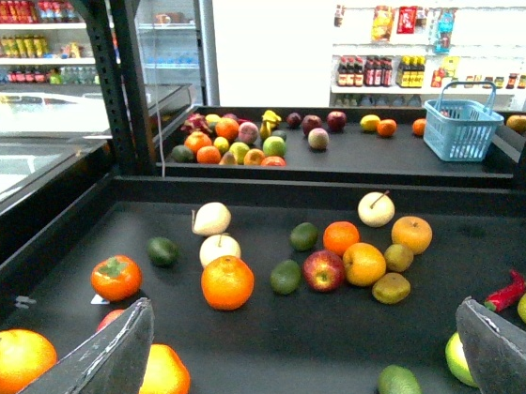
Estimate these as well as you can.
1. Which side is the red chili on compared to the persimmon in the image, right or left? Format: JSON
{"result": "right"}
2. I'm curious, is the yellow round fruit at column 363, row 264 narrower than 34 mm? Format: JSON
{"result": false}
3. Camera directions only: what left/right, up/down and forward/back move takes the persimmon at column 116, row 276 to the yellow round fruit at column 363, row 264? Give it in millimeters. Count right and down and forward as positive. Format: JSON
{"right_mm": 455, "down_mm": -19, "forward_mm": 40}
